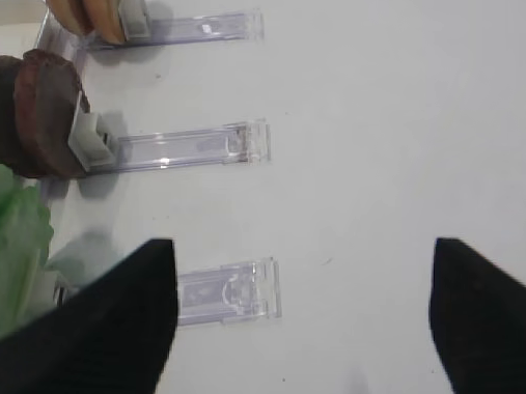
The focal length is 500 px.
Operator: In order to align with the lettuce @ (6, 245), should the arm translate left or right?
Robot: Left, that's it.
